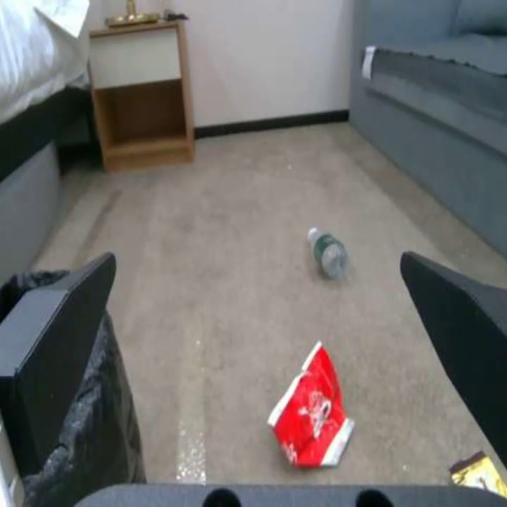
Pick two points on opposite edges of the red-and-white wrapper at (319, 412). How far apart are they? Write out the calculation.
Actual size ~ 11.3 cm
Edge pixels: (287, 390), (351, 433)
Size in pixels = sqrt((351 - 287)**2 + (433 - 390)**2) = 77 px
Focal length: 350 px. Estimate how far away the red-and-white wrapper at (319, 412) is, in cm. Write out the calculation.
Depth = focal length * actual size / size in pixels = 350 * 11.3 / 77 = 51.4 cm
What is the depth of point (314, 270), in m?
0.846
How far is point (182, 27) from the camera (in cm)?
148.4
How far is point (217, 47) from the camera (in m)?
1.693
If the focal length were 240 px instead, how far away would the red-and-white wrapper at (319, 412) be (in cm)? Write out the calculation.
Depth = focal length * actual size / size in pixels = 240 * 11.3 / 77 = 35.2 cm
